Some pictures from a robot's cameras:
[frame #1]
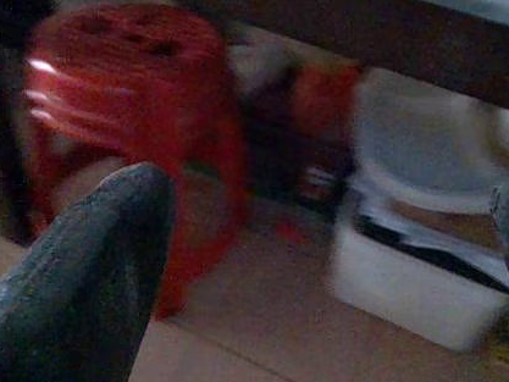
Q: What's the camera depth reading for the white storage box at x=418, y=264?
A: 0.751 meters.
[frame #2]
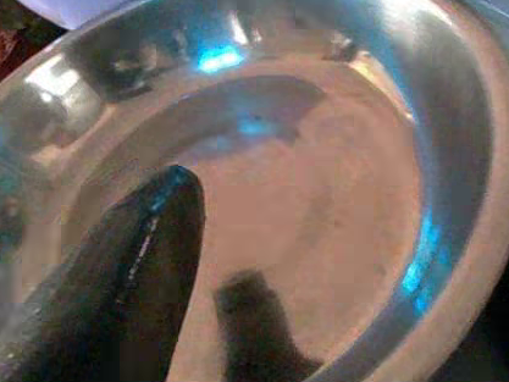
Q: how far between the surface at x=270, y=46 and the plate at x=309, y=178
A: 0.058 meters.
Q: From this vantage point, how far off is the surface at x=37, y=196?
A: 0.165 meters.
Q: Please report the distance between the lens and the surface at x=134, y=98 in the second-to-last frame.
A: 0.624 meters.
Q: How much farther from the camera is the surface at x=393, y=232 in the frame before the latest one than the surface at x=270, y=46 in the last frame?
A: 0.586 meters.
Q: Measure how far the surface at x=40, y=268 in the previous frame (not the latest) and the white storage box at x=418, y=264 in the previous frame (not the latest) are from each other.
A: 0.746 meters.
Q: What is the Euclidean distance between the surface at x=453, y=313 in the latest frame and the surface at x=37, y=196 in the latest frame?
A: 0.140 meters.
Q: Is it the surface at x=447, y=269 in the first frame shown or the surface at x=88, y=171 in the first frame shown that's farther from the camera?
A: The surface at x=88, y=171 in the first frame shown.
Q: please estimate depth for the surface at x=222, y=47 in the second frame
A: 0.172 meters.
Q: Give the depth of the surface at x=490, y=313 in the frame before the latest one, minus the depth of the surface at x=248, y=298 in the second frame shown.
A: 0.641 meters.
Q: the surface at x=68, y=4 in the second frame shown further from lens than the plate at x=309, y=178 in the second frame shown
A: Yep.
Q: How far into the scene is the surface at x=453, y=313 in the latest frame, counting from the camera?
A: 0.063 meters.
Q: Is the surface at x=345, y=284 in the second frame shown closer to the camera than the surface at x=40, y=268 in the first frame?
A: Nope.
